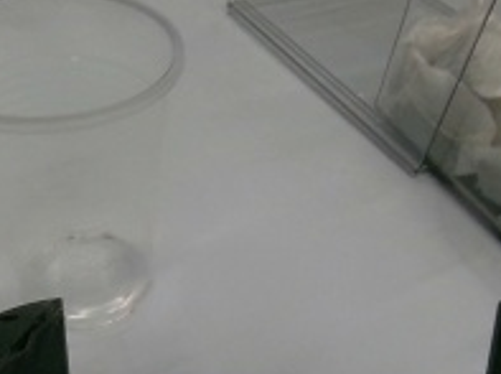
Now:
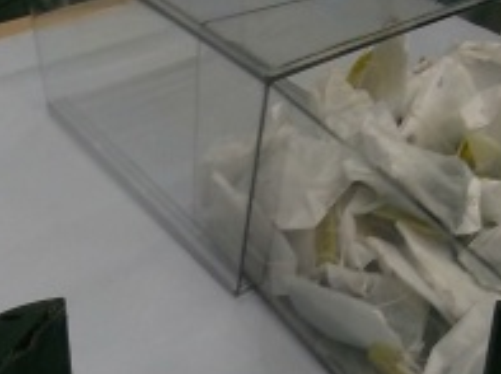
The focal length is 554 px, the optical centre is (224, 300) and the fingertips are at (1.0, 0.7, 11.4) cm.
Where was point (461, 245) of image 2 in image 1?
out of view
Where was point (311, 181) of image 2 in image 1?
out of view
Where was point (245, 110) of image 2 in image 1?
out of view
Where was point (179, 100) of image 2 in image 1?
out of view
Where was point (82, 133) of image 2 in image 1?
[263, 31]
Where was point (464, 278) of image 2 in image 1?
out of view
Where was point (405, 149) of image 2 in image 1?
out of view
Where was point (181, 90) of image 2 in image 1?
out of view
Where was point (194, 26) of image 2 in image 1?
out of view
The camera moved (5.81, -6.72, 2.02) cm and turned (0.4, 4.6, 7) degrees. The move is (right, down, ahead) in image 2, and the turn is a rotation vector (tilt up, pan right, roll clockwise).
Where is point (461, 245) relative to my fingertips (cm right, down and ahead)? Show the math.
Match in image 1: out of view, so can't triangulate
Depth by eye ≈ 20.6 cm
Right of the camera = (x - centre x) * depth / focal length = (461 - 224) * 20.6 / 554 = 8.8 cm
Down from the camera = (y - centre y) * depth / focal length = (245 - 300) * 20.6 / 554 = -2.0 cm
From the fingertips = (right, down, depth) - fingertips = (8.8, -2.0, 20.6) - (1.0, 0.7, 11.4) = (7.8, -2.7, 9.2) cm
Between the fingers? no
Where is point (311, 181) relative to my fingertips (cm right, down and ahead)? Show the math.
Match in image 1: out of view, so can't triangulate
Depth by eye ≈ 21.4 cm
Right of the camera = (x - centre x) * depth / focal length = (311 - 224) * 21.4 / 554 = 3.4 cm
Down from the camera = (y - centre y) * depth / focal length = (181 - 300) * 21.4 / 554 = -4.6 cm
From the fingertips = (right, down, depth) - fingertips = (3.4, -4.6, 21.4) - (1.0, 0.7, 11.4) = (2.4, -5.3, 10.0) cm
Between the fingers? no
